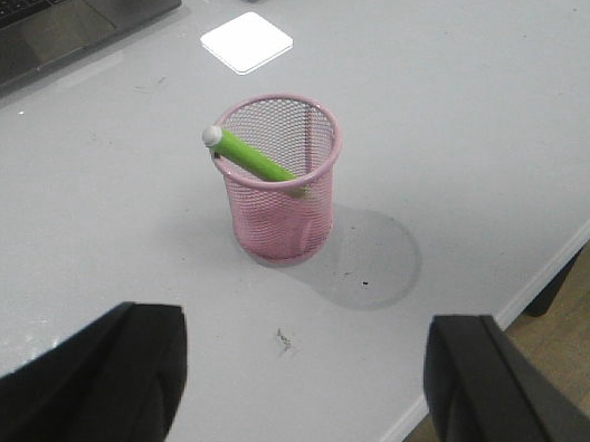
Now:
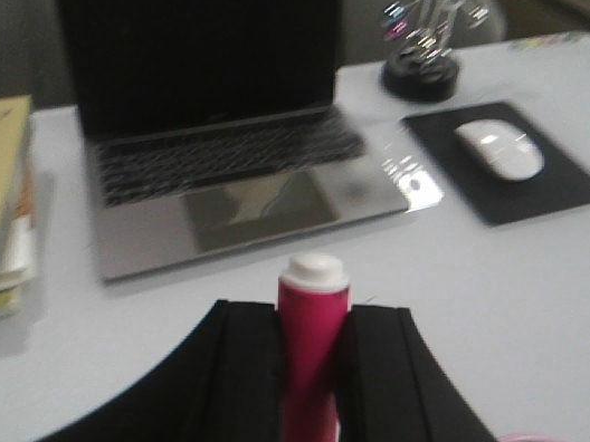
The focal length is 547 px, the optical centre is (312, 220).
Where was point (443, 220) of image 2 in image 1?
[212, 5]
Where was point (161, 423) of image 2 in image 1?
on the gripper
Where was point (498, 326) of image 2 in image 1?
[267, 71]
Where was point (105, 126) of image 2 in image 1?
out of view
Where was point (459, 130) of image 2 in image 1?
out of view
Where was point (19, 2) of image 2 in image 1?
out of view
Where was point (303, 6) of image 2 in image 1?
out of view
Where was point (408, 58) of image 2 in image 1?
out of view
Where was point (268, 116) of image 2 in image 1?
out of view
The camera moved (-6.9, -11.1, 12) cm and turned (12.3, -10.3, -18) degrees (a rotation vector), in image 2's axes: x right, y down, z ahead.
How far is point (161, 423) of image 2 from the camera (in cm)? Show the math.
Match in image 1: it moves with the camera, so can't triangulate
Estimated depth ≈ 7.4 cm
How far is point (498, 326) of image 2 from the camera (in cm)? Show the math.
Match in image 1: (267, 71)
Lens distortion: small
With the camera's turn undone = (267, 71) rotated by (-12.3, 10.3, 18) degrees = (393, 199)
Parallax in y = 199 − 326 = -127 px
Pixels from centre = 199 − 220 = -21 px
Depth = (focal length × move down − pixels from centre × move ahead) ÷ parallax = (547 × (-11.1) − (-21) × 12) ÷ (-127) = (-6071.7 − (-252)) ÷ (-127) = -5819.7 ÷ (-127) = 45.8 cm
